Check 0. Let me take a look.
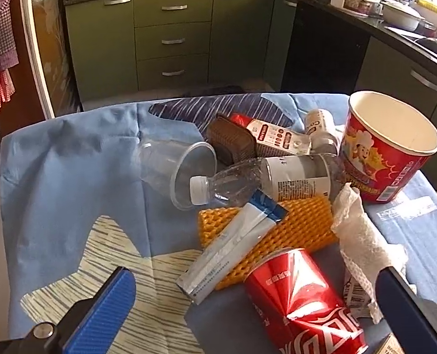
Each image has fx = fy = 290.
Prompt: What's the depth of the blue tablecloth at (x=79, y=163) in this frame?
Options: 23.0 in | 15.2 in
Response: 15.2 in

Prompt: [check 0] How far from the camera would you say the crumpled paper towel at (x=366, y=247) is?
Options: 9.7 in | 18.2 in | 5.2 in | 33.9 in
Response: 9.7 in

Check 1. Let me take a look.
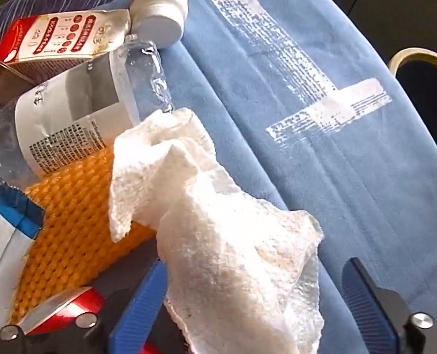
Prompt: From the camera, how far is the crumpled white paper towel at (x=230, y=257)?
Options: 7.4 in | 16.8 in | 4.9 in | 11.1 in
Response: 4.9 in

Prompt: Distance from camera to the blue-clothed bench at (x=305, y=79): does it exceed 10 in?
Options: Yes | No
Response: No

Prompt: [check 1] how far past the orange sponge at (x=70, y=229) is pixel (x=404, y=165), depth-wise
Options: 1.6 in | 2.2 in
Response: 2.2 in

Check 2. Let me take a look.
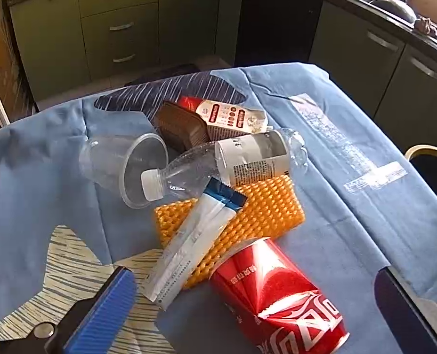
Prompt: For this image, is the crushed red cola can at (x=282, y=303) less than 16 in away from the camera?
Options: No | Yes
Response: Yes

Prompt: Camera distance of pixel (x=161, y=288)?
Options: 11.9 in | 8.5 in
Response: 8.5 in

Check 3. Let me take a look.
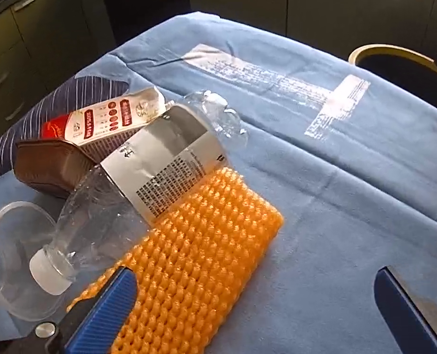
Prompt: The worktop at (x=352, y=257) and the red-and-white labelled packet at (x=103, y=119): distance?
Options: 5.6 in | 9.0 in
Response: 9.0 in

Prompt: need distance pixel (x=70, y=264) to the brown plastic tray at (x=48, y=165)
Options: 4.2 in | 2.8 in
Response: 2.8 in

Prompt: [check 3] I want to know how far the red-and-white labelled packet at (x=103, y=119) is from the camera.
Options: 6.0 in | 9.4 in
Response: 9.4 in

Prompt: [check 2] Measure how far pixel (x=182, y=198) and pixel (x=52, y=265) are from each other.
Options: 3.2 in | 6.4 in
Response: 6.4 in

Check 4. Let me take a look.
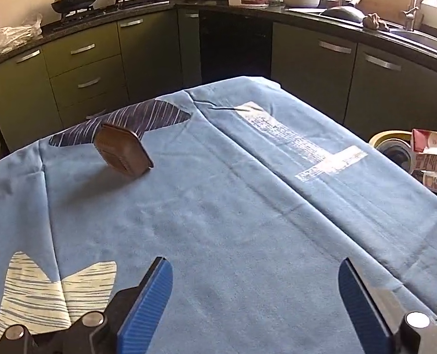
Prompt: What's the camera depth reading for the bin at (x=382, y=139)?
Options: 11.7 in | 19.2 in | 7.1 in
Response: 19.2 in

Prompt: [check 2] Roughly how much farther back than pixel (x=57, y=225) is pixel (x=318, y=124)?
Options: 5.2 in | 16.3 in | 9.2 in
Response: 5.2 in

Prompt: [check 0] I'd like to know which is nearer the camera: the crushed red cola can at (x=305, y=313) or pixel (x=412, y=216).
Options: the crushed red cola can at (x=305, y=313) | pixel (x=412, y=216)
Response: the crushed red cola can at (x=305, y=313)

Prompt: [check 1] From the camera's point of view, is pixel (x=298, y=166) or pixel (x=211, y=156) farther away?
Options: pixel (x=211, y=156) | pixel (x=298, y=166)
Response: pixel (x=298, y=166)

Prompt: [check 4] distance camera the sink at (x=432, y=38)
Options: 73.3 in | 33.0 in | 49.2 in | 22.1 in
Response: 33.0 in

